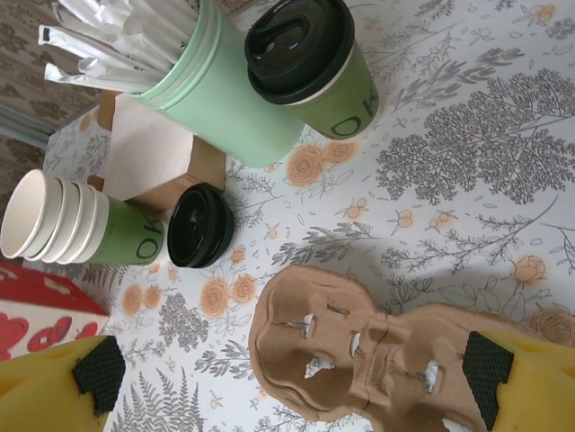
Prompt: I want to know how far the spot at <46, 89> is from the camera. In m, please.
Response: It's about 0.686 metres away.

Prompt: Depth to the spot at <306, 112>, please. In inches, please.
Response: 10.9 inches from the camera.

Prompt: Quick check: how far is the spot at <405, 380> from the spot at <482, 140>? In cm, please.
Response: Estimated: 19.1 centimetres.

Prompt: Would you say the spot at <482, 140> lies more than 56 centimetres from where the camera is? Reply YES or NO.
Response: NO

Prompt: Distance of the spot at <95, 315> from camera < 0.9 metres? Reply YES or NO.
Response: YES

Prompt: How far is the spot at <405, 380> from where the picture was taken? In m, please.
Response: 0.239 metres.

